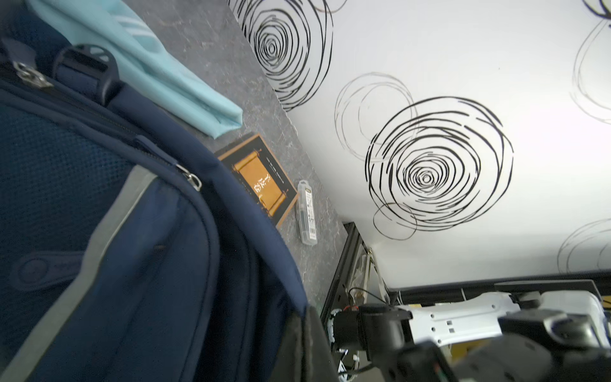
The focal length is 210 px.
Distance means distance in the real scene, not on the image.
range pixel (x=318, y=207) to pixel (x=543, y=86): 49 cm
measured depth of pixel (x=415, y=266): 67 cm
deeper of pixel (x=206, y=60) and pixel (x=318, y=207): pixel (x=318, y=207)
